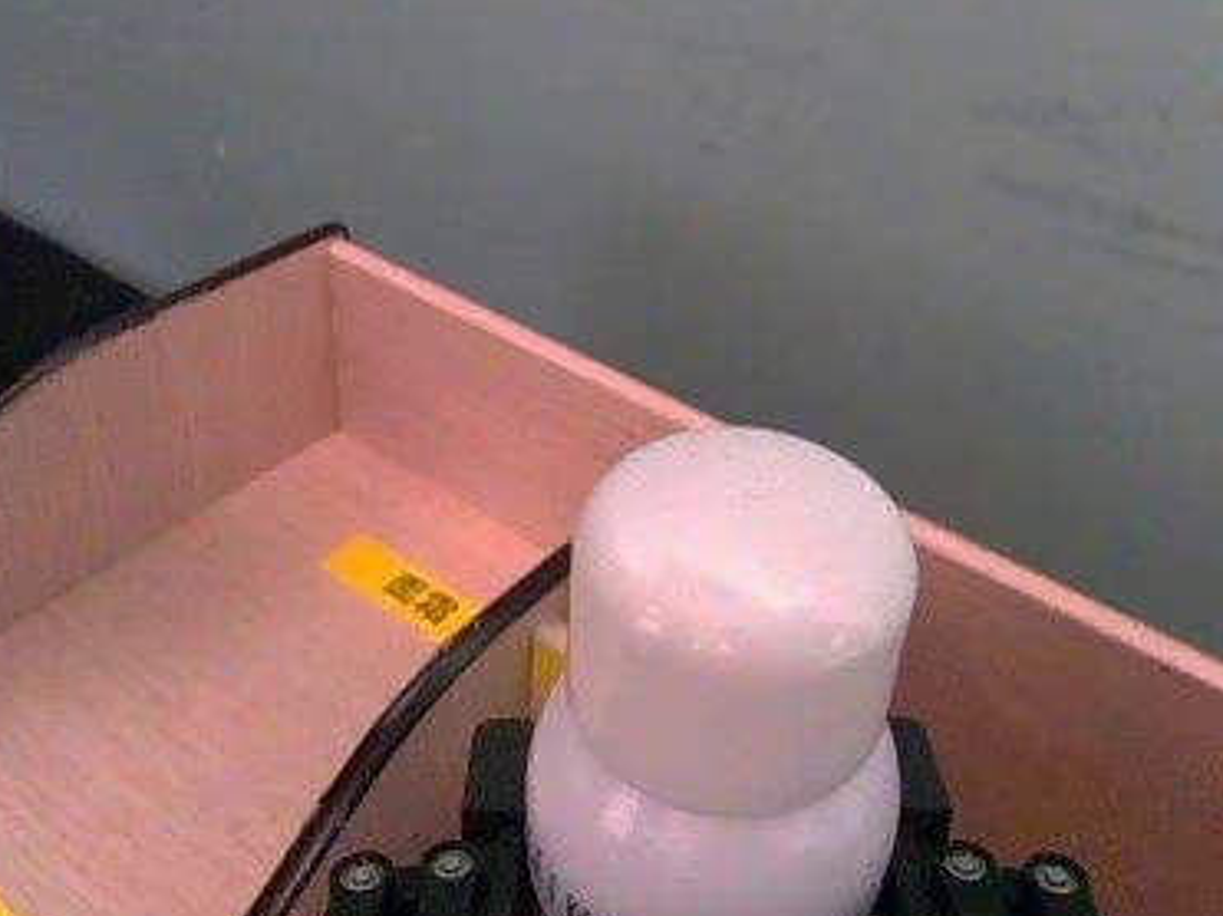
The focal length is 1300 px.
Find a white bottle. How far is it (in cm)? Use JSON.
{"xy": [716, 802], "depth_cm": 12.6}
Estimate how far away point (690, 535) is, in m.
0.123
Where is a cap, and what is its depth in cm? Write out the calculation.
Pixel: (746, 565)
Endpoints: (734, 812), (749, 430)
Size in pixels = sqrt((749 - 734)^2 + (812 - 430)^2) = 382 px
True size: about 3.8 cm
Depth = focal length * true size / size in pixels = 1300 * 3.8 / 382 = 12.9 cm
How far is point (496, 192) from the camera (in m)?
0.397
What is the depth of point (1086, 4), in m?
0.269
